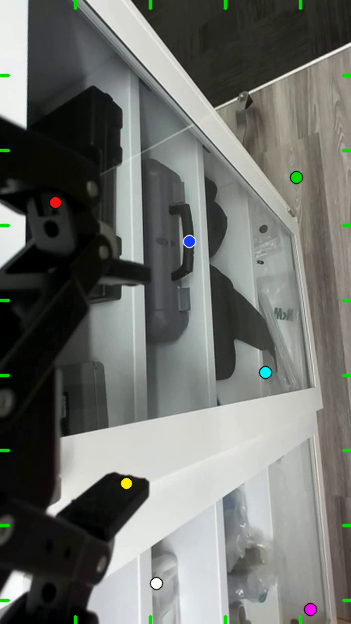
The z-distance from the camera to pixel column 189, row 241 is sixty-five centimetres.
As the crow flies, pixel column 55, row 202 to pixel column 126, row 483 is twelve centimetres.
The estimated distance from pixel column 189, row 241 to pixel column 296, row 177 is ninety-two centimetres.
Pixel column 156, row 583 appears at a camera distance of sixty-one centimetres.
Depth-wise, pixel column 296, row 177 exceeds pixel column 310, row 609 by thirty-one centimetres.
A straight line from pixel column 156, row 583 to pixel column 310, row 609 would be seventy-four centimetres long.
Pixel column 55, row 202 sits ten centimetres from the camera.
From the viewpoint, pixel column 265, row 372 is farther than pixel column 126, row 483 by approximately seventy-five centimetres.
